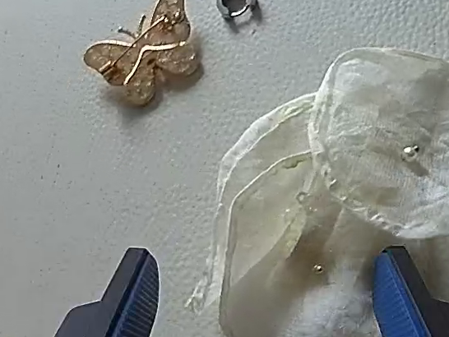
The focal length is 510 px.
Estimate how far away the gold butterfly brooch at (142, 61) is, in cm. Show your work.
Real span ≈ 3.4 cm
Endpoints: (109, 86), (191, 25)
Span in pixels = √((191 − 109)² + (86 − 25)²) = 102 px
Distance from the camera = focal length × real span / span in pixels = 510 × 3.4 / 102 = 17.0 cm
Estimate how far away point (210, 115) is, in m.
0.155
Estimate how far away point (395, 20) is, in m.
0.150
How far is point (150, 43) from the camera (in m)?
0.163
